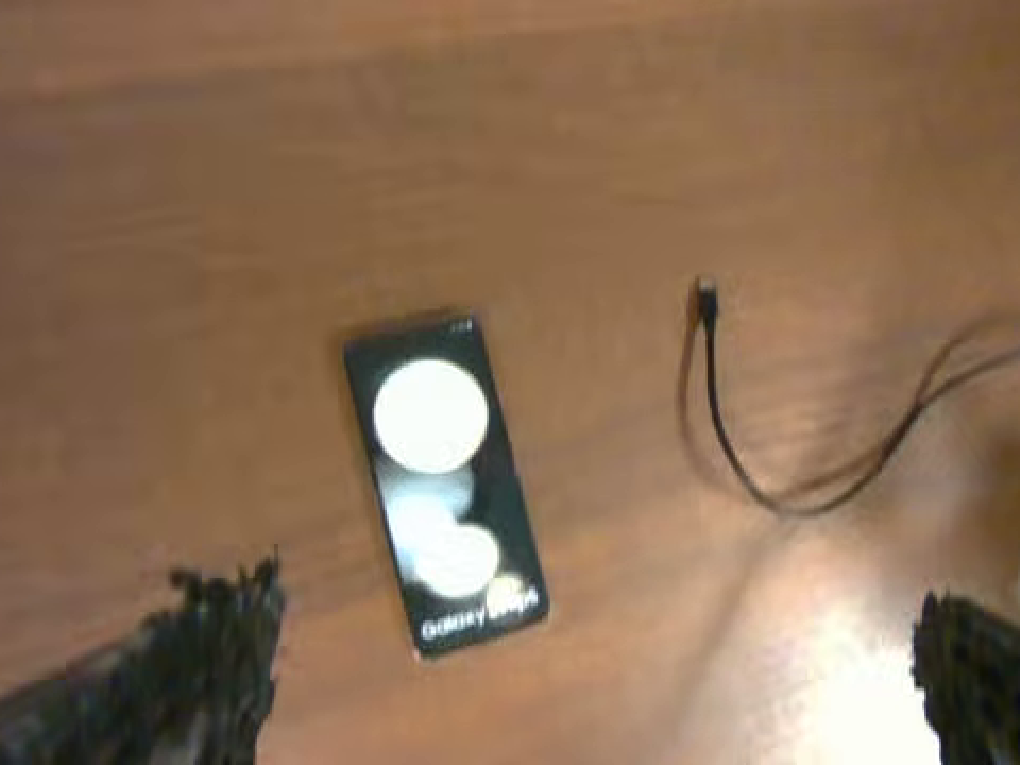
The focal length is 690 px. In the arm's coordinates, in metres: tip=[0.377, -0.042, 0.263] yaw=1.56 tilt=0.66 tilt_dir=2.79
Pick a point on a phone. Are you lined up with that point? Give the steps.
Phone: pixel (447, 485)
Where the gripper would land, going straight down: (477, 528)
Offset right in the image: about -0.016 m
Offset up in the image: about 0.022 m
Image right, in the arm's axes = (cos(yaw), sin(yaw)) = (cos(1.56), sin(1.56)) = (0.011, 1.000)
Image up, in the arm's axes = (-sin(yaw), cos(yaw)) = (-1.000, 0.011)
Move = offset right * image right + offset up * image up = -0.016 * (0.011, 1.000) + 0.022 * (-1.000, 0.011) = (-0.022, -0.016) m
Target = tip + move = (0.377, -0.042) + (-0.022, -0.016) = (0.355, -0.058) m
Distance to move = sqrt((-0.022)^2 + (-0.016)^2) = 0.027 m
Lined up (within 0.02 m)? 0.027 >= 0.02, so no
